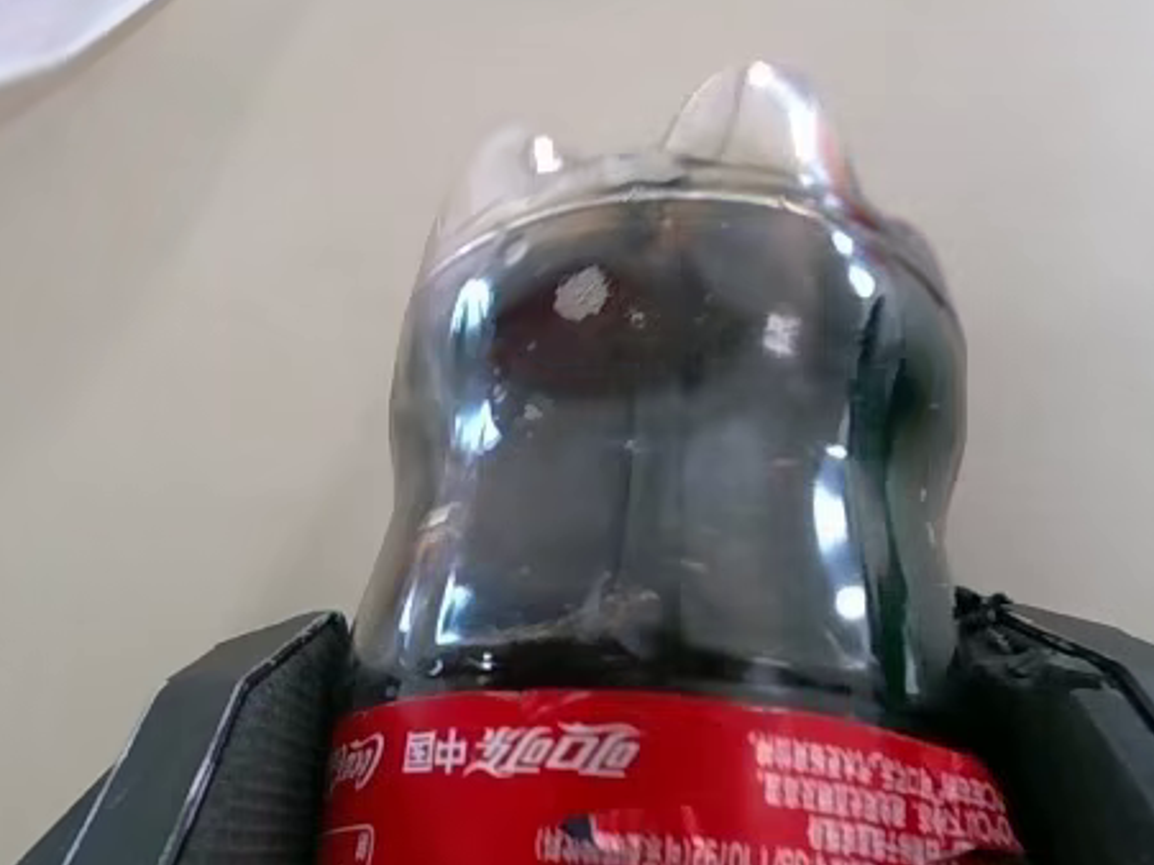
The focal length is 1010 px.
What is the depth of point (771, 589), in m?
0.076
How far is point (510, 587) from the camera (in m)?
0.080
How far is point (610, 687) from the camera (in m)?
0.073
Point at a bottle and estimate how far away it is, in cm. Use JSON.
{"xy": [656, 812], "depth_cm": 6.7}
